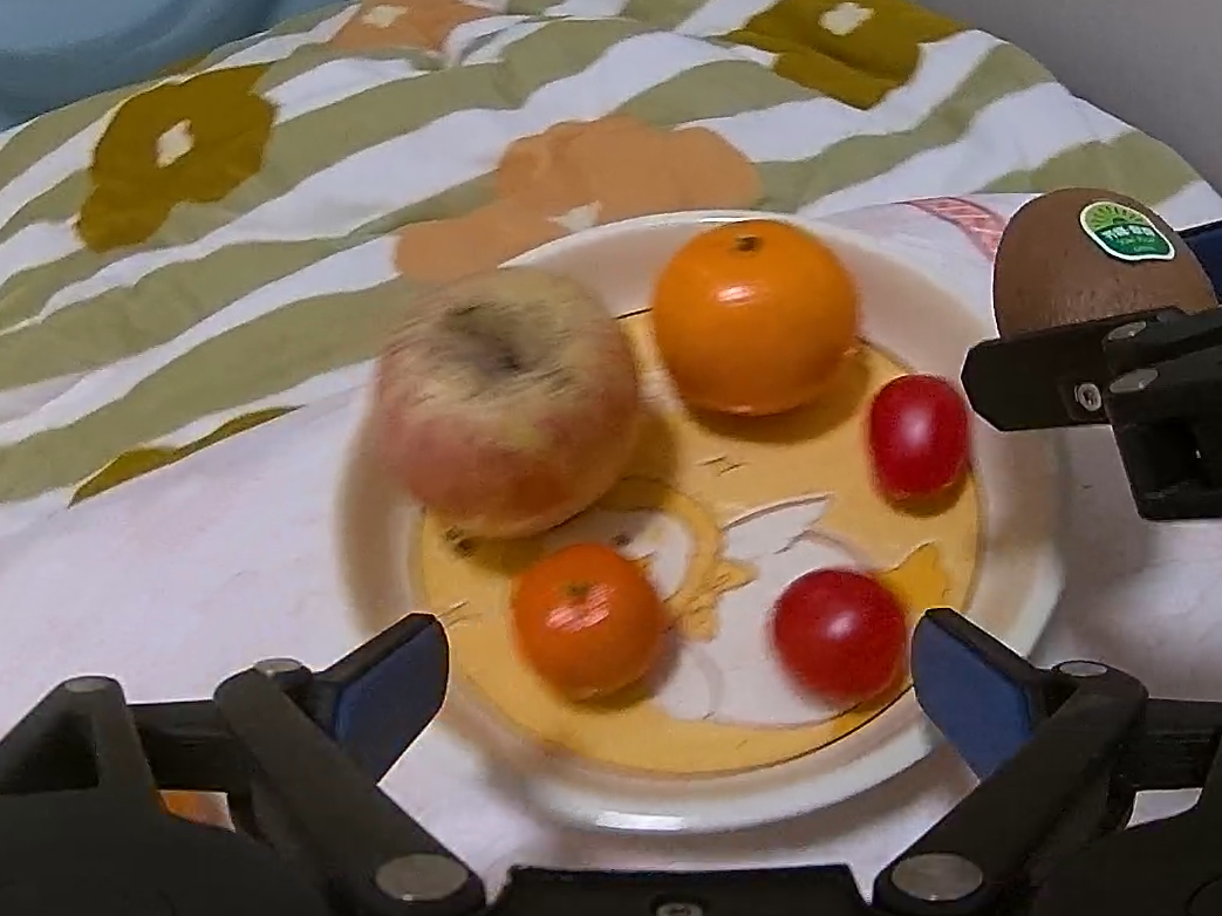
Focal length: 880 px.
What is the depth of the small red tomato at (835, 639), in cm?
20.6
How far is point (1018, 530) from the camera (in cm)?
21.1
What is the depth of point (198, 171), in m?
0.724
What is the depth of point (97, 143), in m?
0.783
